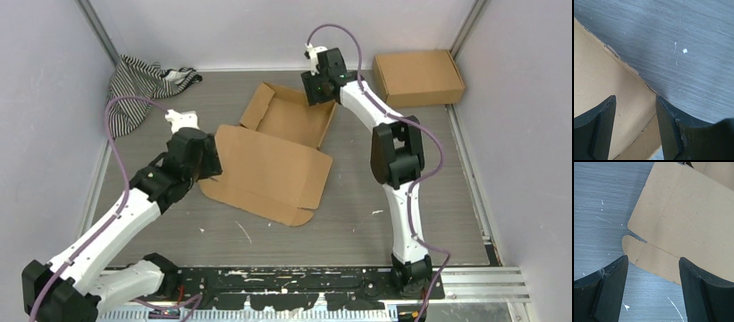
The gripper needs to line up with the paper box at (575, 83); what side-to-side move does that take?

99 mm to the left

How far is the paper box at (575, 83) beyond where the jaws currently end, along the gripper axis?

around 53 mm

